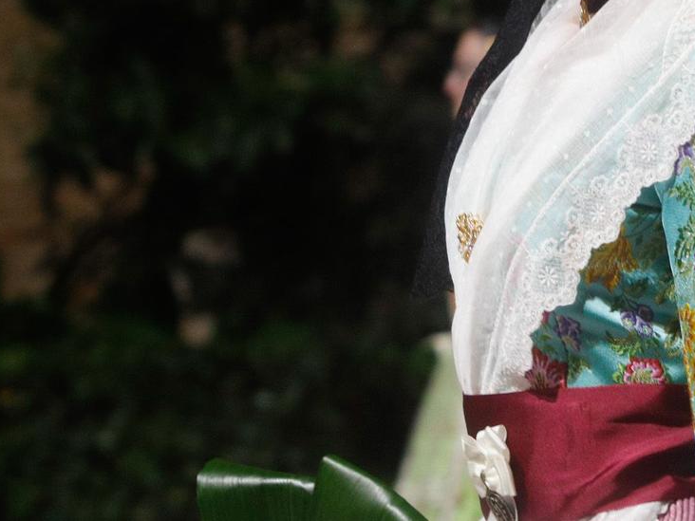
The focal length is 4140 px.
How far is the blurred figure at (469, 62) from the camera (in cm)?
445.8
